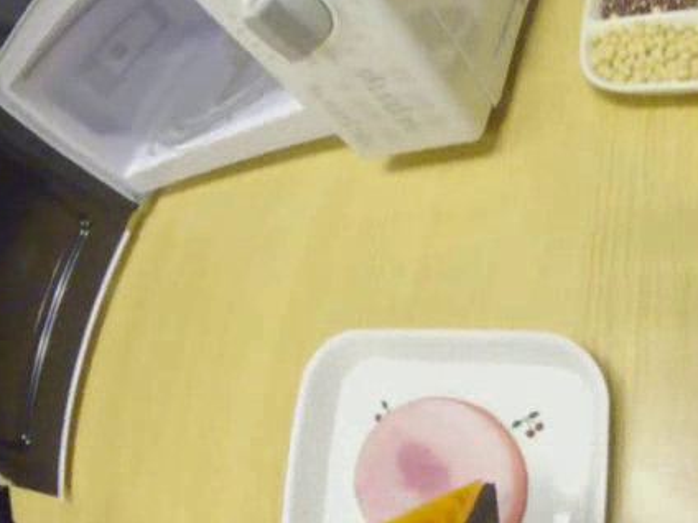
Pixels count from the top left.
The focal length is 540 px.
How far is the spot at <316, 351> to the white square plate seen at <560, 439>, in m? 0.127m
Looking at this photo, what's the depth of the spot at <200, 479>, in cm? 31.3cm
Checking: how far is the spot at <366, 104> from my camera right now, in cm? 25.4cm
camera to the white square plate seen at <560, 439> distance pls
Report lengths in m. 0.178m
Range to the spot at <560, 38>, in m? 0.286m
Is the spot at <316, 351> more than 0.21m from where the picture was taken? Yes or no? yes
